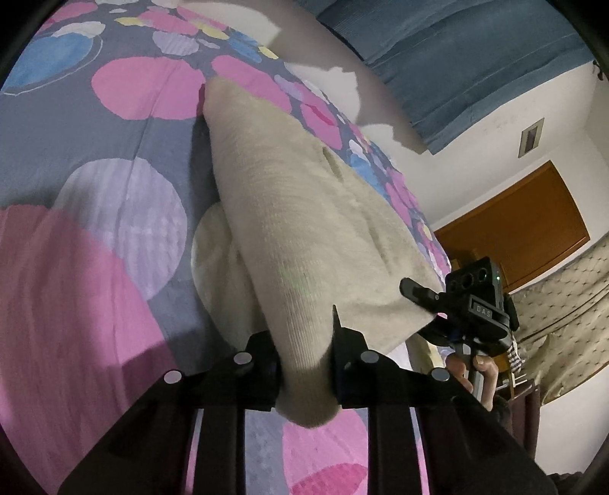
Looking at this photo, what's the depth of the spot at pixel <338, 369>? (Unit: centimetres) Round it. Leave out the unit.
7
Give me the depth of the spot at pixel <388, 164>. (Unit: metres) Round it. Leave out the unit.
0.76
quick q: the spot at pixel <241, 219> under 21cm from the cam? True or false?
true
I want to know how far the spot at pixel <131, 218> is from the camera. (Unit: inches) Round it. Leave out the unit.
4
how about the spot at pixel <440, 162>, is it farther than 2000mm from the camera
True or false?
false
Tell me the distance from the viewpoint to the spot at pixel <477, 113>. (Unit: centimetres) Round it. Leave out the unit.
68
